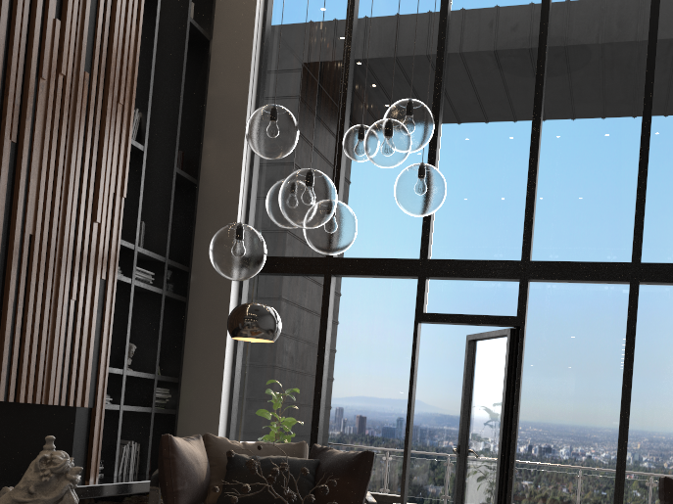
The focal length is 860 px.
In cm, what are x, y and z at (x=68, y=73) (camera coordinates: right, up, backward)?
(-180, 118, -597)

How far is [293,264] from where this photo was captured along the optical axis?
7852mm

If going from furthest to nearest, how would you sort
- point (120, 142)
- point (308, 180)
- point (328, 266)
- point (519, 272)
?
point (328, 266) > point (519, 272) > point (120, 142) > point (308, 180)

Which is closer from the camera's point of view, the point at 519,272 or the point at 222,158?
the point at 519,272

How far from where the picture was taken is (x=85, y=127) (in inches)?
244

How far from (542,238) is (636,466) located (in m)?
2.01

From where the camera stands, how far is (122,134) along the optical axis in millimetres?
6608

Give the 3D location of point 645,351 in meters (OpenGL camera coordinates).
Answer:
(2.46, -0.80, -6.88)

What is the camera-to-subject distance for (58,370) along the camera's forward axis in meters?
5.78

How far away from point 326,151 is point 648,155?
9.03 ft

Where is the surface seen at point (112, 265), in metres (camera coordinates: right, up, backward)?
(-1.68, -0.10, -6.43)

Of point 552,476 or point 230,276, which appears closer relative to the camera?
point 230,276

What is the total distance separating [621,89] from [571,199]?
961 millimetres

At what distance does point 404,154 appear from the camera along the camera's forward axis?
11.3 ft

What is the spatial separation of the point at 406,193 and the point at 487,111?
4040 mm

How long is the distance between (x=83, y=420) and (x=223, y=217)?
8.38 feet

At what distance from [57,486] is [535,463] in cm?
599

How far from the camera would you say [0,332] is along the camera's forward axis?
207 inches

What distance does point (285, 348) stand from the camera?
782 centimetres

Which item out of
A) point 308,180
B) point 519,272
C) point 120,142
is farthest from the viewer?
point 519,272

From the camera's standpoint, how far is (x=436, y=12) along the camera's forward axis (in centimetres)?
806

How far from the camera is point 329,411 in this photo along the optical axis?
24.8 ft

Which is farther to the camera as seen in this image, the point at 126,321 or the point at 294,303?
the point at 294,303
